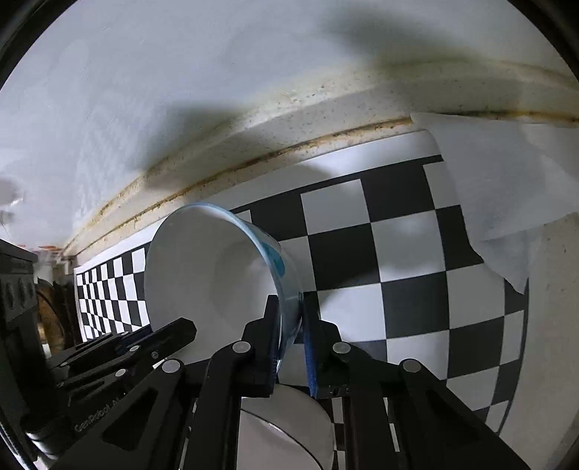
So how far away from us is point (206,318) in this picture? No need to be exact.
0.16 m.
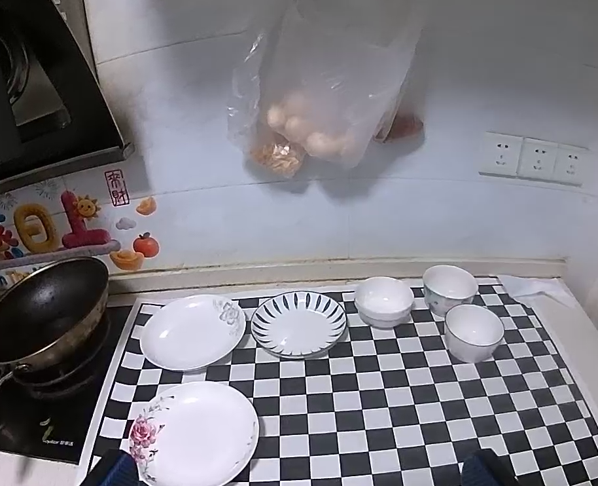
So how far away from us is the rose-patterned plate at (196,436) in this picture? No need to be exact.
0.46 m.
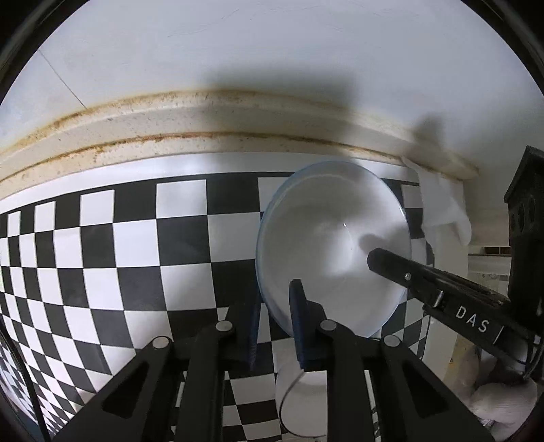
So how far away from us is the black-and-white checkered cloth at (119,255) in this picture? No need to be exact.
0.14 m.
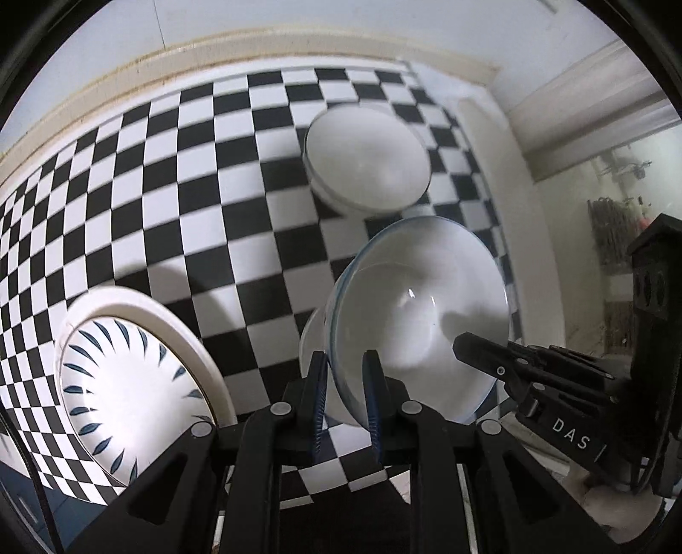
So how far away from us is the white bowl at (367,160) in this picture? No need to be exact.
0.23 m.
